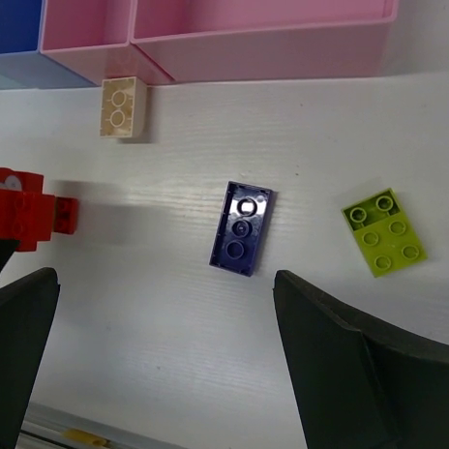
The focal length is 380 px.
Tell me how far into the scene the narrow pink bin at <205, 41> sits, measured from the camera. (in m) Leave out the unit.
0.227

How long does the yellow-green brick measure from end to end, in m? Leave out the unit.
0.047

how far the narrow pink bin at <205, 41> from the yellow-green brick at <390, 246>
(in m) Leave out the unit.
0.167

